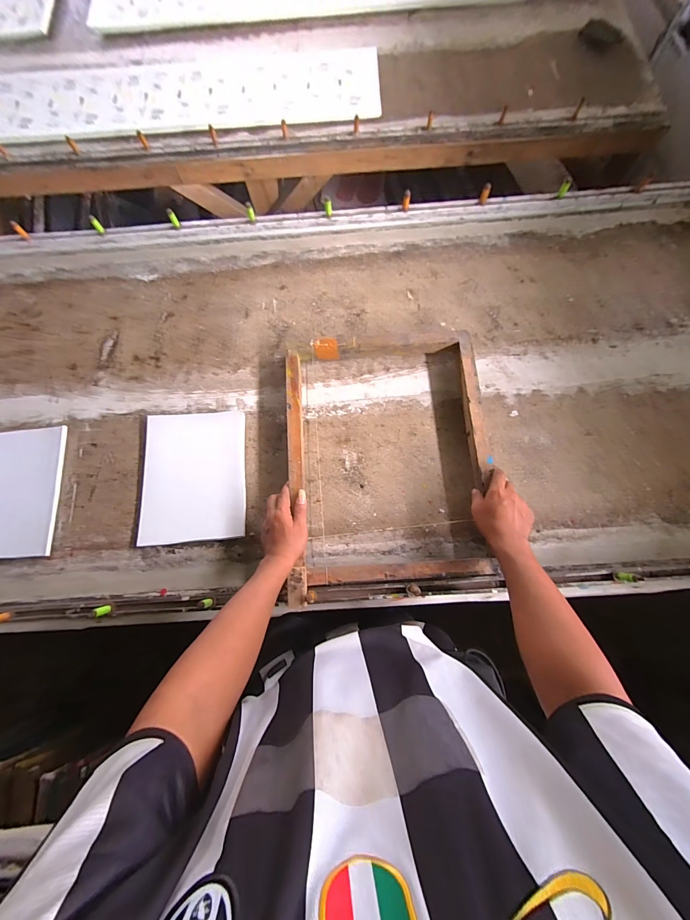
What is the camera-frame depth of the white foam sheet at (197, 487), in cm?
71.9
